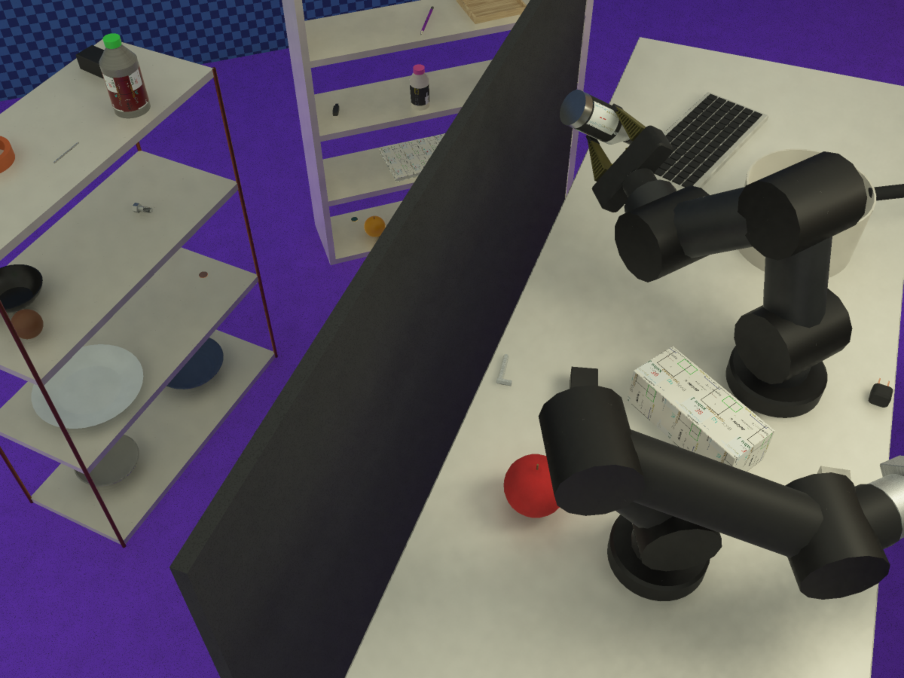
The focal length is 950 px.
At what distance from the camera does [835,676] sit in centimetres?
109.4

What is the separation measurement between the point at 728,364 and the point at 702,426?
16.4 cm

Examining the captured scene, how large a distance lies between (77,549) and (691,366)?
1.520 metres

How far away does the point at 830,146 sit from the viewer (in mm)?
1765

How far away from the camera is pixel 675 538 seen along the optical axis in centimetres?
106.0

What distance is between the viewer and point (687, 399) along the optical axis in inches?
50.40

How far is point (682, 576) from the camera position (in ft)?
3.741

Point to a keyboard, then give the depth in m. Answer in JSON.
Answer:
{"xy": [707, 139], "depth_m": 1.753}

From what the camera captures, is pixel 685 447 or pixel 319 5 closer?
pixel 685 447

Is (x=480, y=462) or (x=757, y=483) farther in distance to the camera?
(x=480, y=462)

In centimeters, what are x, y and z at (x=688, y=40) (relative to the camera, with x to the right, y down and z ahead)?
(89.9, -113.7, 360.5)

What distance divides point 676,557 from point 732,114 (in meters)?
1.024

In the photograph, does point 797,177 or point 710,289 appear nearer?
point 797,177

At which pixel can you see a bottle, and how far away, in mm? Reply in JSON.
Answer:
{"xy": [593, 117], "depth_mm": 1454}

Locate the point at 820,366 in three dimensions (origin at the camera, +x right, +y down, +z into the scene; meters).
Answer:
(0.530, 0.040, 1.361)

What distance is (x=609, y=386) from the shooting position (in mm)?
1382

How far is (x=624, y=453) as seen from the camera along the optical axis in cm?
95.5

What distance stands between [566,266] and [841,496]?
0.652 m

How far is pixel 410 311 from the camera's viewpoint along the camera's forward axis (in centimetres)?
140.1
